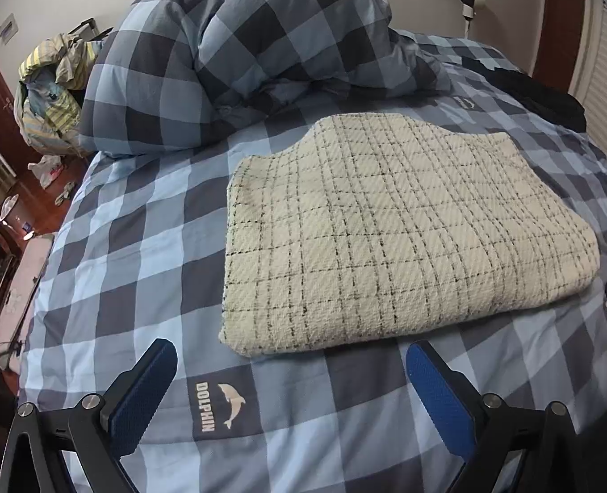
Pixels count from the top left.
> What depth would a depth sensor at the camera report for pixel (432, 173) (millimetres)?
325 mm
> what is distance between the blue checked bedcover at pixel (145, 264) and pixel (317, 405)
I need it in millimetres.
293 mm
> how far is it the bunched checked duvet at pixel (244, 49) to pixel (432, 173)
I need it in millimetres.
352 mm
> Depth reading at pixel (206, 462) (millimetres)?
196 mm
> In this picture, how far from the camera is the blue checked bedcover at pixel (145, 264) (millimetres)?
344 mm
